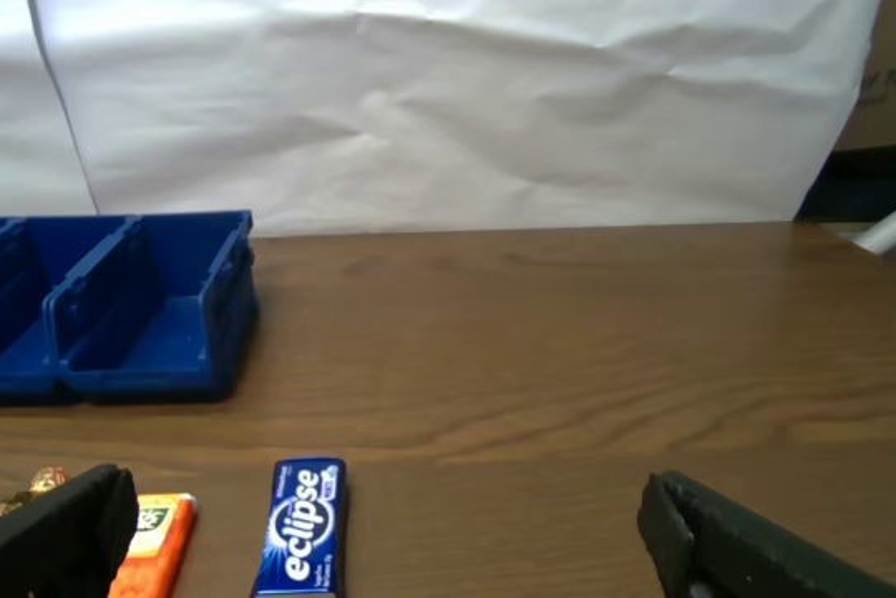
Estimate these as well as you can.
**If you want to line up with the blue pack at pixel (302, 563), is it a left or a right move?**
left

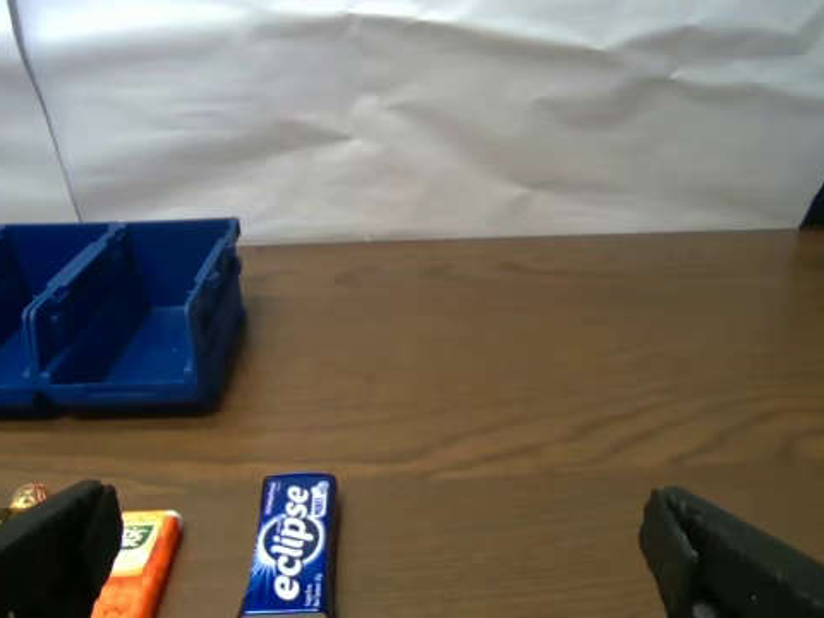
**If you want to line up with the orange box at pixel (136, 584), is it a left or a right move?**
left

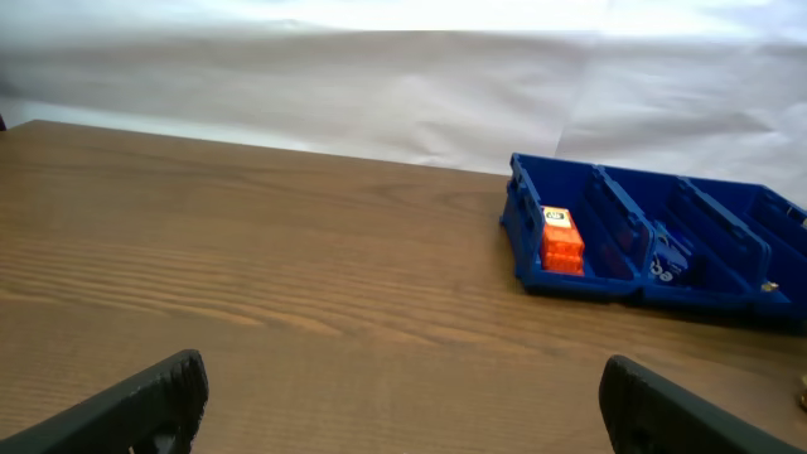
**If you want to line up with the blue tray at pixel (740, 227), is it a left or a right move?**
right

